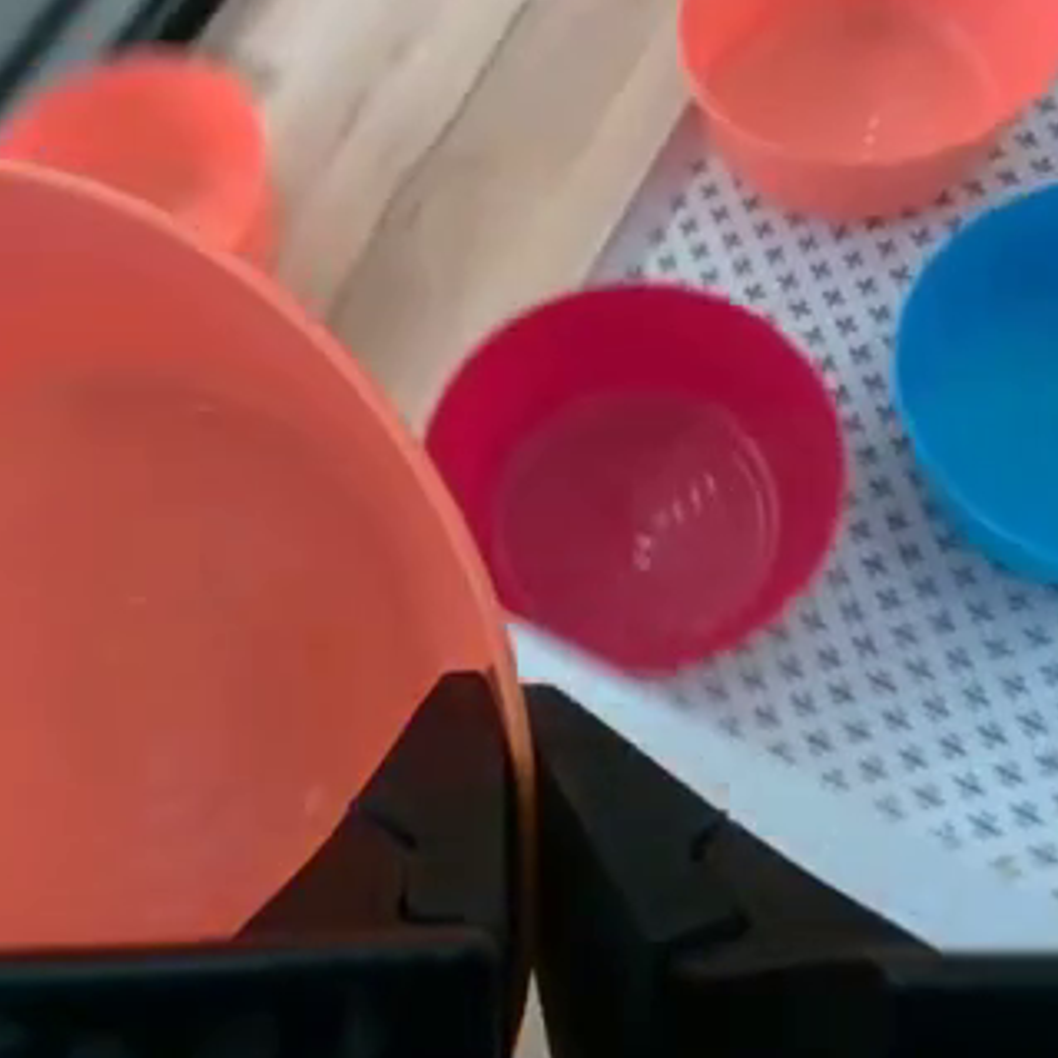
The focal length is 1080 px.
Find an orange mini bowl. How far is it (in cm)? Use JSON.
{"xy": [880, 44], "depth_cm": 37.2}
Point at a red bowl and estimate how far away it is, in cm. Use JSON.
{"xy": [635, 446], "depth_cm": 35.0}
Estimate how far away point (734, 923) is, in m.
0.061
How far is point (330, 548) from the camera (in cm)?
13.5
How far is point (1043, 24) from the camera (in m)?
0.326
